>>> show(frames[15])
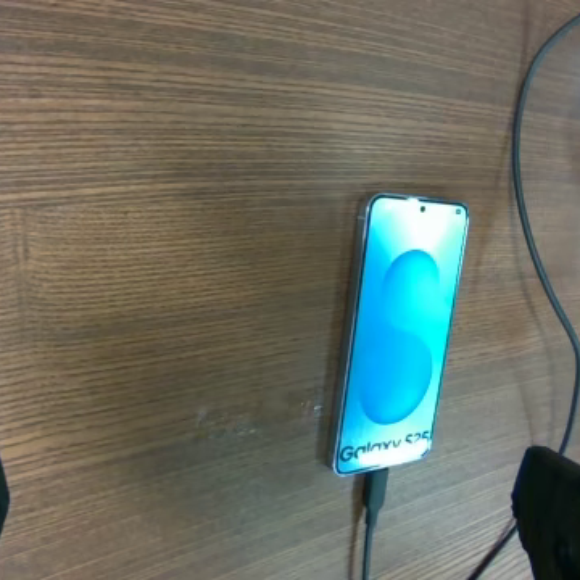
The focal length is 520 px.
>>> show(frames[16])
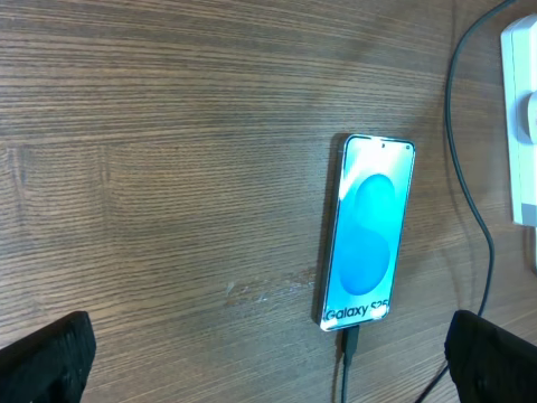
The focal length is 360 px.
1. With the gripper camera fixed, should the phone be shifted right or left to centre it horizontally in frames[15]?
left
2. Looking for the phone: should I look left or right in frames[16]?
right
